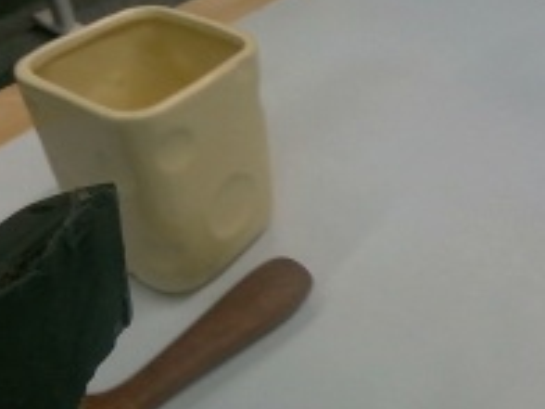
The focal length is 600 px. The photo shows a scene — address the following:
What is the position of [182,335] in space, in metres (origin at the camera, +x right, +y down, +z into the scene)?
(-0.038, 0.057, 0.273)

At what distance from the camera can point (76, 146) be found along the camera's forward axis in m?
0.27

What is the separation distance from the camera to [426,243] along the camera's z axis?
31.9 centimetres

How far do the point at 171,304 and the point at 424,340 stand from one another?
12.3 centimetres

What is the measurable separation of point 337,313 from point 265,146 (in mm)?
89

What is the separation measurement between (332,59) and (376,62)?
3.5cm

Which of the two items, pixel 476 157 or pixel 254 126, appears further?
pixel 476 157

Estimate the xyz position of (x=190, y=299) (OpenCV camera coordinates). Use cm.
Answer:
(-3.9, 4.6, 30.7)

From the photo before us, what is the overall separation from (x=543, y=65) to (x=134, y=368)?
1.200 ft

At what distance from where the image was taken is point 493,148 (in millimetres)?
375

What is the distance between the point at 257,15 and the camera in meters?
0.53

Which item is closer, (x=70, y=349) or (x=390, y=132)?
(x=70, y=349)

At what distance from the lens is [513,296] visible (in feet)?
0.94

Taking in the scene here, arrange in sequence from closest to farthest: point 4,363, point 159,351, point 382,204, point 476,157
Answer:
point 4,363
point 159,351
point 382,204
point 476,157

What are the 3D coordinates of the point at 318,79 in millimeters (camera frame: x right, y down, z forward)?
(35, -94, 448)

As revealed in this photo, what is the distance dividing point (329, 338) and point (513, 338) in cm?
8.6

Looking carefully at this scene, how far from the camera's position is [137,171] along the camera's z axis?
0.827ft

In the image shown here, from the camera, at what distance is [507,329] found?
0.28 meters

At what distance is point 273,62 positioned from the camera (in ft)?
1.54

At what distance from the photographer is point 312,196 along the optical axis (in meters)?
0.36

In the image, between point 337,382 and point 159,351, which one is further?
point 159,351

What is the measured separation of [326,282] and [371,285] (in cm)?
2.3

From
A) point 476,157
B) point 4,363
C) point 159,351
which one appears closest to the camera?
point 4,363
